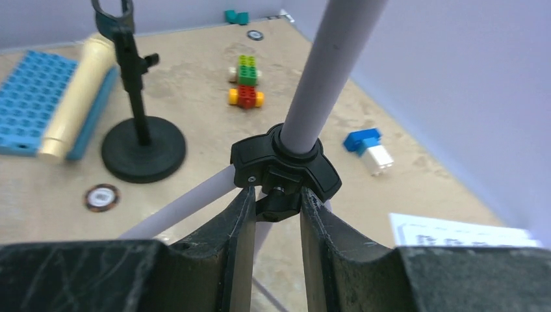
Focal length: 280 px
How far back from the lens is the black knob at 279,207, in mm? A rough figure will do.
The camera is separated from the black knob at 279,207 by 141 millimetres.
